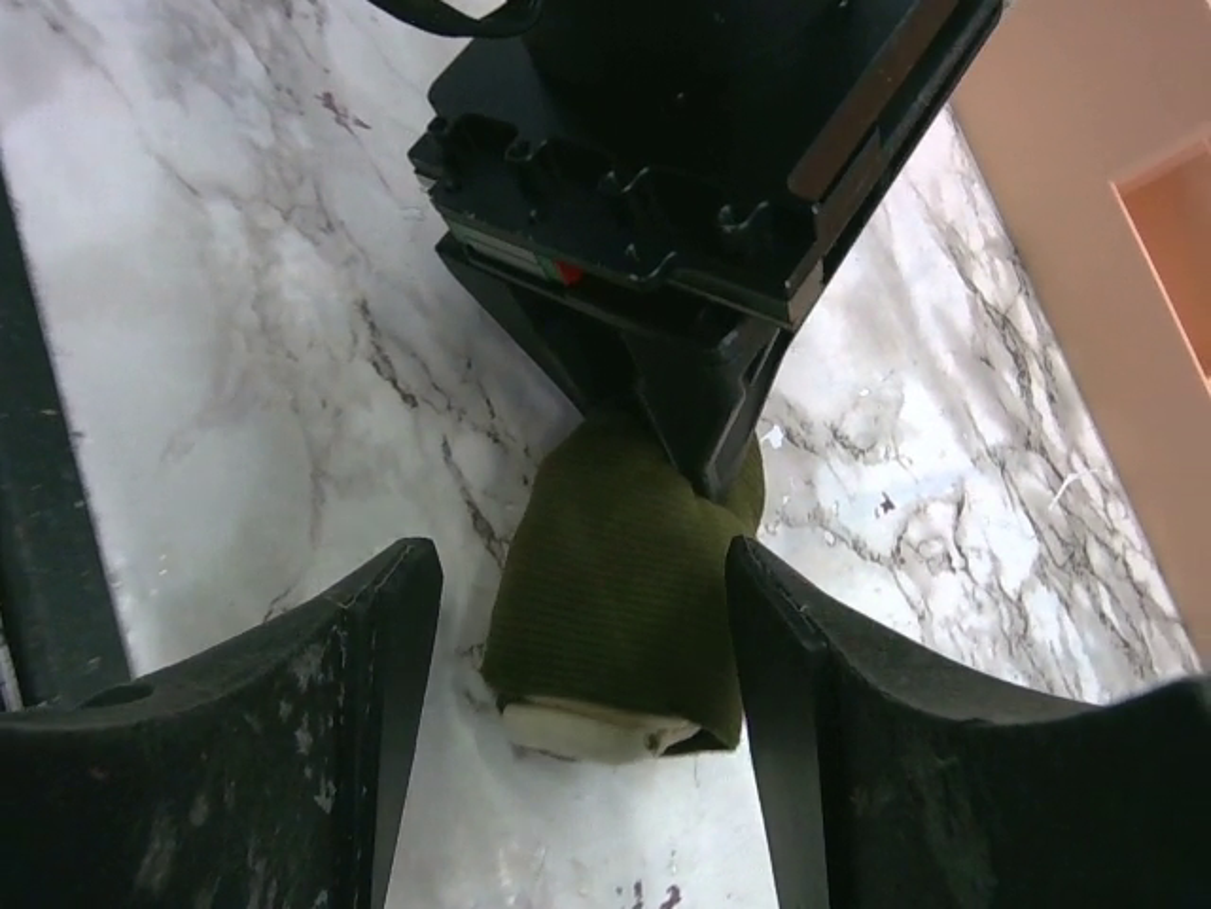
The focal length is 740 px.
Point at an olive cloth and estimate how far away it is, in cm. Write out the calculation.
Position in the image: (608, 654)
Opposite edges: (605, 762), (639, 423)
Span in pixels = √((639 - 605)² + (762 - 423)²) = 341 px
Physical span ≈ 7.2 cm
Distance from the camera = focal length × physical span / span in pixels = 740 × 7.2 / 341 = 15.6 cm
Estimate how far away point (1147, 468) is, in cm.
28.8
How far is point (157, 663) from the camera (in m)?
0.150
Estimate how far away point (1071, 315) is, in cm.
29.7
